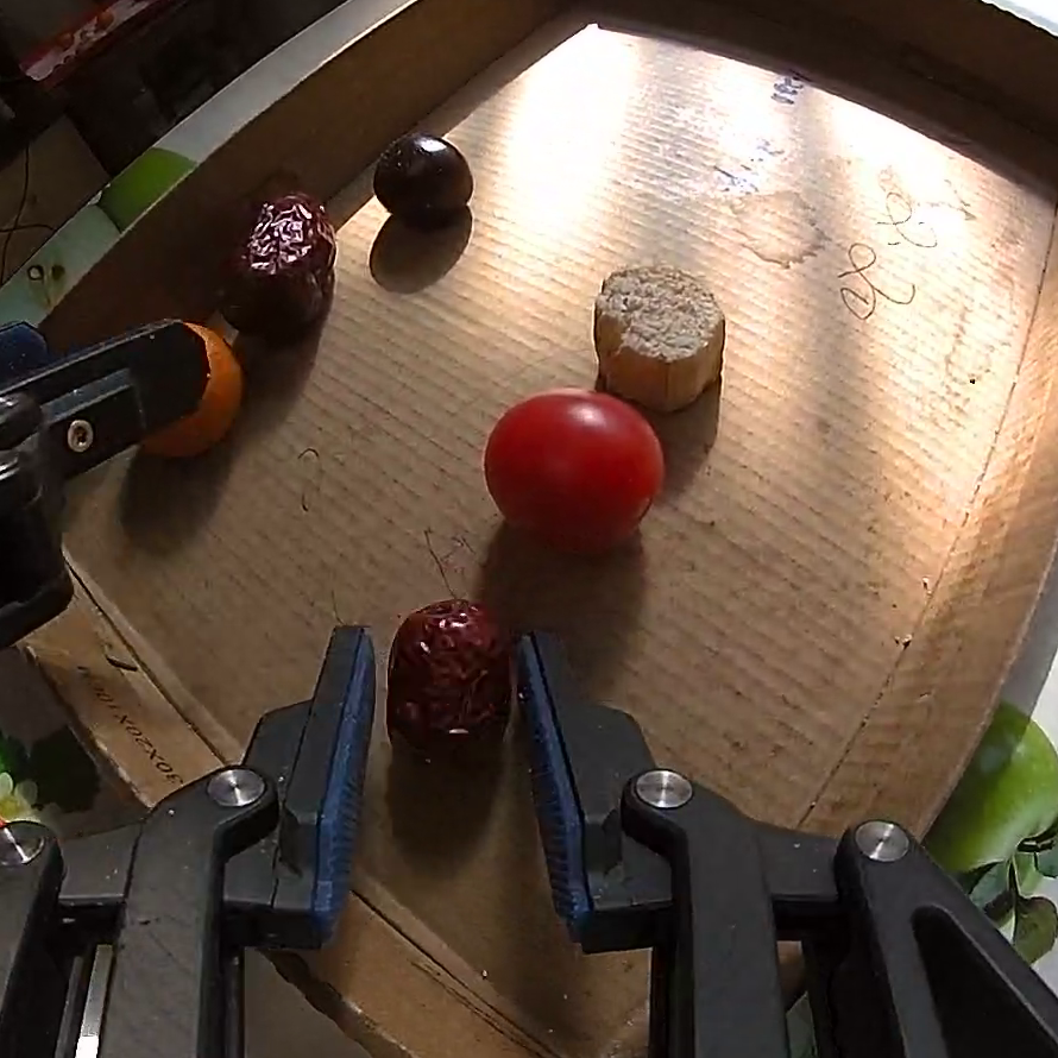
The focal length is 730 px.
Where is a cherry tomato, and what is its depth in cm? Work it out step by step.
Pixel: (571, 461)
Opposite edges: (496, 424), (648, 506)
Apparent size = √((648 - 496)² + (506 - 424)²) = 173 px
Actual size ≈ 3.1 cm
Distance from the camera = focal length · actual size / apparent size = 730 · 3.1 / 173 = 13.1 cm
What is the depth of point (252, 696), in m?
0.14
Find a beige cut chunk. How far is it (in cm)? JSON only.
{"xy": [657, 317], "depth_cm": 14.1}
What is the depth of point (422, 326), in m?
0.18
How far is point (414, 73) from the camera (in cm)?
21.3
